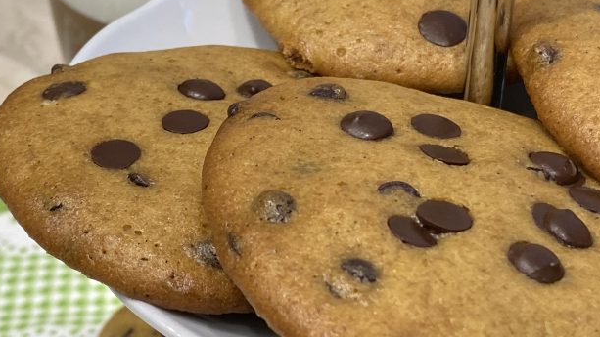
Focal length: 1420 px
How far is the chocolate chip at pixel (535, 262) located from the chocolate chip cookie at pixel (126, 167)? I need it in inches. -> approx 3.3 inches
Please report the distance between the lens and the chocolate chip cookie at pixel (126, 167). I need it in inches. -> I'd say 11.1 inches.
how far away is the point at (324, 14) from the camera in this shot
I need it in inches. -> The depth is 12.4 inches.
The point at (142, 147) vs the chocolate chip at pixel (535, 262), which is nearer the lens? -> The chocolate chip at pixel (535, 262) is closer to the camera.
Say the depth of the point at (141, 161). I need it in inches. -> About 11.2 inches from the camera.
